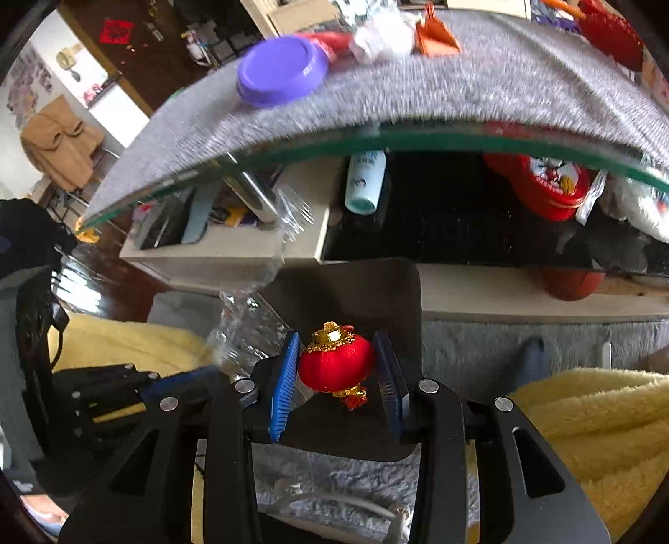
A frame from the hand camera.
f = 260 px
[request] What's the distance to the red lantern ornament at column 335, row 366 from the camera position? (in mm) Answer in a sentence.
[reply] Looking through the camera, the red lantern ornament at column 335, row 366 is about 106 mm away.
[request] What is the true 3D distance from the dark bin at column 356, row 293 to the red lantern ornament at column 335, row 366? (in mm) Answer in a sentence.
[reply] Going straight from the dark bin at column 356, row 293 to the red lantern ornament at column 335, row 366 covers 243 mm.
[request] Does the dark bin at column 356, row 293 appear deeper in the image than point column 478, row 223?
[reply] Yes.
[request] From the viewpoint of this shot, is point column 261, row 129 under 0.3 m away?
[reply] Yes.
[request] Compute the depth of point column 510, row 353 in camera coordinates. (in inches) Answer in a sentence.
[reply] Along the camera's viewing axis, point column 510, row 353 is 14.1 in out.
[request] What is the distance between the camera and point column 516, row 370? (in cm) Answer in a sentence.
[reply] The camera sees point column 516, row 370 at a depth of 32.4 cm.
